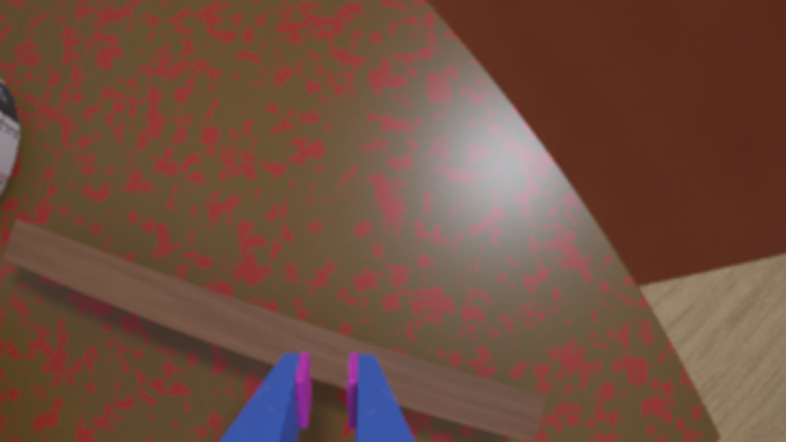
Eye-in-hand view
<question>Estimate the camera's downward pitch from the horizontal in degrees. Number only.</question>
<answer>77</answer>
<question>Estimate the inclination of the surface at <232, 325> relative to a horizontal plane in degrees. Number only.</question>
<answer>0</answer>
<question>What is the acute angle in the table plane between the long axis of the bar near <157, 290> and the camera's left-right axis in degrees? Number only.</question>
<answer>17</answer>
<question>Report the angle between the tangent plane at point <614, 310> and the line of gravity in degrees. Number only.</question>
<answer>90</answer>
